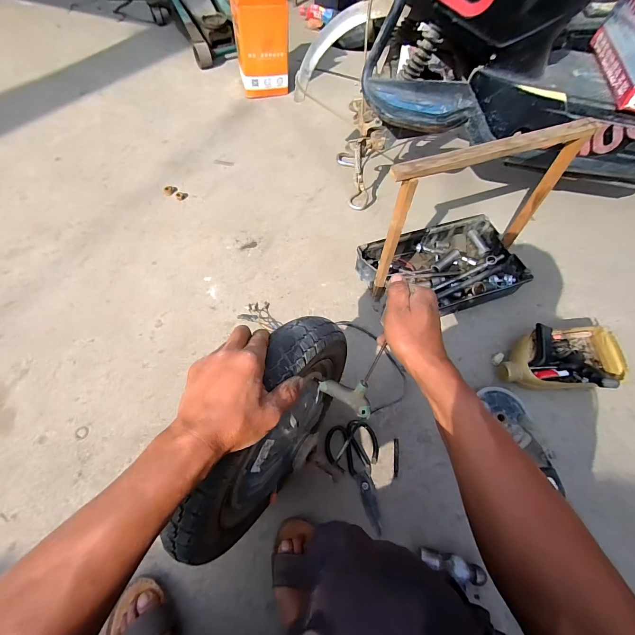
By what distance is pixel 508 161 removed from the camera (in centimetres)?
75.8

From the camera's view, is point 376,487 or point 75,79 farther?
point 75,79

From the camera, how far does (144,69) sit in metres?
1.159

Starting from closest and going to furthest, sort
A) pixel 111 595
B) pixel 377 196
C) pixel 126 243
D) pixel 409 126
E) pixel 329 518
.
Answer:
1. pixel 111 595
2. pixel 329 518
3. pixel 409 126
4. pixel 126 243
5. pixel 377 196

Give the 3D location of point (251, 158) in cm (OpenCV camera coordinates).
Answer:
(-19.8, -47.9, 98.7)

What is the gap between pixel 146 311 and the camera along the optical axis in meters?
0.754

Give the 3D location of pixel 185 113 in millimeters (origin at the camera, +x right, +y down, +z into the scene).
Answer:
(-423, -653, 1047)

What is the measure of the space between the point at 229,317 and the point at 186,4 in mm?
1236

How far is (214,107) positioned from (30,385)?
96.2 centimetres

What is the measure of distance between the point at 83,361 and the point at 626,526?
1.073m

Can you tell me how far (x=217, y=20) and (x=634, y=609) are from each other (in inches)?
66.72

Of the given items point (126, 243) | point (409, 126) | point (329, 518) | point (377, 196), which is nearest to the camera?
point (329, 518)

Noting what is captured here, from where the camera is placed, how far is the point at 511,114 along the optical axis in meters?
0.661

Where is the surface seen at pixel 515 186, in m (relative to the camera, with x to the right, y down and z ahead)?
(0.567, -0.374, 0.936)

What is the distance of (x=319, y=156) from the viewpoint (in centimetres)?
100.6

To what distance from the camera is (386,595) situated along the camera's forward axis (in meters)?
0.187

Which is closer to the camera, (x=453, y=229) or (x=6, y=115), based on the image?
(x=453, y=229)

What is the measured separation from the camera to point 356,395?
0.436 meters

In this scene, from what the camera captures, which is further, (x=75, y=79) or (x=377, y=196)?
(x=75, y=79)

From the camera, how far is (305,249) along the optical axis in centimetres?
85.9

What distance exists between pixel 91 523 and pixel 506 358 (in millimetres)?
749

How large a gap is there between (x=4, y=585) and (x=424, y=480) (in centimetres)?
58.7

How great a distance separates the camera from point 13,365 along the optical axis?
677 millimetres
